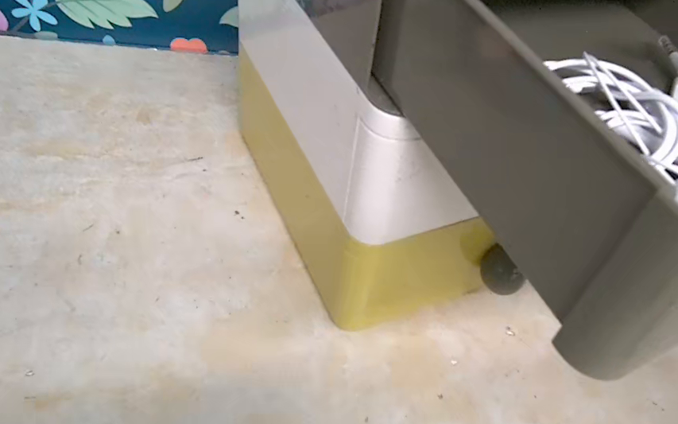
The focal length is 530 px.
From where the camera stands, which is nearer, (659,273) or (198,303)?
(659,273)

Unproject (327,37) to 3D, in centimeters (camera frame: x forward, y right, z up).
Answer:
(24.2, -0.3, 7.2)

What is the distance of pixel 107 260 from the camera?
1.096ft

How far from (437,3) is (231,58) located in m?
0.361

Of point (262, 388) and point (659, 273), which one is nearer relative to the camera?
point (659, 273)

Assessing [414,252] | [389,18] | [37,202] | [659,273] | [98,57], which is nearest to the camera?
[659,273]

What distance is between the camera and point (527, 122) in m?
0.146

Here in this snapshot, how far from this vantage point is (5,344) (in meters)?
0.292

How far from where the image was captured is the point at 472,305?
33.9cm

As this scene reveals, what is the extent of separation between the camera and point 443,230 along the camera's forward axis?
0.914ft

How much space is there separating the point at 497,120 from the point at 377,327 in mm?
188

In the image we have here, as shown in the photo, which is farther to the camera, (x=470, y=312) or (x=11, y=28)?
(x=11, y=28)

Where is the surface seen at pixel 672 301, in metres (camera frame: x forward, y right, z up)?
(0.120, 0.081, -0.020)

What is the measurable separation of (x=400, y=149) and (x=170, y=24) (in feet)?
1.202

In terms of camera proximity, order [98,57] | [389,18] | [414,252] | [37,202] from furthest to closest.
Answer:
[98,57] → [37,202] → [414,252] → [389,18]

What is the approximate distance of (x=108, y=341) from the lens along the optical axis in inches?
11.71

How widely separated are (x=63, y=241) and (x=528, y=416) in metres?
0.288

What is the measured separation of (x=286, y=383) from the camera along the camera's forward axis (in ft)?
0.951

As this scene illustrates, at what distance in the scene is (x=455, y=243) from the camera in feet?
0.956

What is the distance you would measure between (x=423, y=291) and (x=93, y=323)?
0.595ft

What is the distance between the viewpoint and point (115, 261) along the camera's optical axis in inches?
13.13

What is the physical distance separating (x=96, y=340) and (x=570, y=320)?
9.71 inches

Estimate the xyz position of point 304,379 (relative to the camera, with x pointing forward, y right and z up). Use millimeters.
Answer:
(292, -17, -86)
